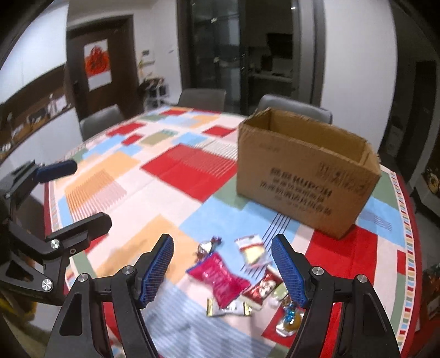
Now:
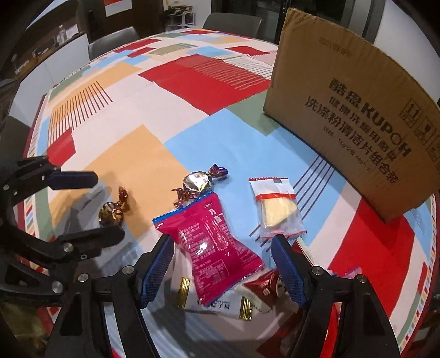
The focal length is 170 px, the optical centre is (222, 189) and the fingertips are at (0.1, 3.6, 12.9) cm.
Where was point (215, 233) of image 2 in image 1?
[222, 270]
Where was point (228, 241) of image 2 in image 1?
[229, 274]
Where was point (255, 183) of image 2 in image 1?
[238, 242]
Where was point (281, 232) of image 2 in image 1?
[258, 265]
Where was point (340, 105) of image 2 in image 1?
[280, 181]
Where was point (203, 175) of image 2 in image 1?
[208, 242]
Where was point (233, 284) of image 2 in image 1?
[236, 296]
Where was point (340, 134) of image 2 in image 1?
[285, 198]
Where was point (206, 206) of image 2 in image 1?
[214, 259]
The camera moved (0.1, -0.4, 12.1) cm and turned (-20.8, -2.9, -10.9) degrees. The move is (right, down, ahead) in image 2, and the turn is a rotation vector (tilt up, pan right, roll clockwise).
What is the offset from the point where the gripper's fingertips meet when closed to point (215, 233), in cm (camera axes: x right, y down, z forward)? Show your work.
In image 1: (222, 270)
Lens distortion: too large to triangulate
Depth ≈ 11.5 cm
Right of the camera = (x - centre x) · depth / focal length = (215 - 222) · 11.5 / 170 = -0.5 cm
Down from the camera = (y - centre y) · depth / focal length = (233 - 189) · 11.5 / 170 = 3.0 cm
From the fingertips = (right, down, depth) - fingertips = (-0.5, 3.0, 11.5) - (0.1, 3.6, 12.9) = (-0.6, -0.6, -1.4) cm
Is that point where the fingertips would close? yes
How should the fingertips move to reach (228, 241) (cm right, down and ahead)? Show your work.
In image 1: (229, 274)
Lens distortion: too large to triangulate
Depth ≈ 11.4 cm
Right of the camera = (x - centre x) · depth / focal length = (228 - 222) · 11.4 / 170 = 0.4 cm
Down from the camera = (y - centre y) · depth / focal length = (241 - 189) · 11.4 / 170 = 3.5 cm
From the fingertips = (right, down, depth) - fingertips = (0.4, 3.5, 11.4) - (0.1, 3.6, 12.9) = (0.3, -0.1, -1.5) cm
Is that point where the fingertips would close? yes
